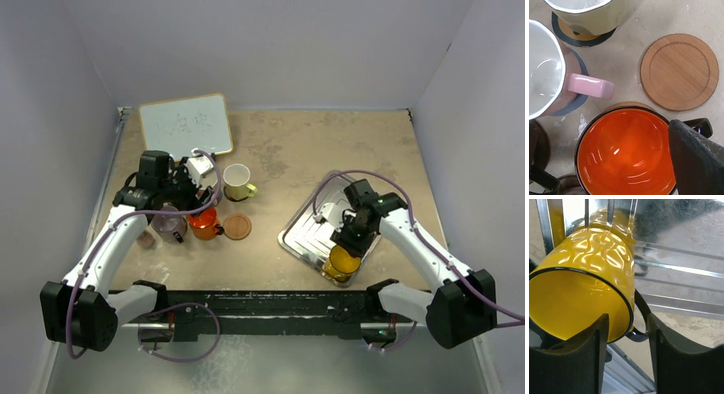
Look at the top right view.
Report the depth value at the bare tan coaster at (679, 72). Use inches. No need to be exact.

12

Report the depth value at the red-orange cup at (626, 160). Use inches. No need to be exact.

11

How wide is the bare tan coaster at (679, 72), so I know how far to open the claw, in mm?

91

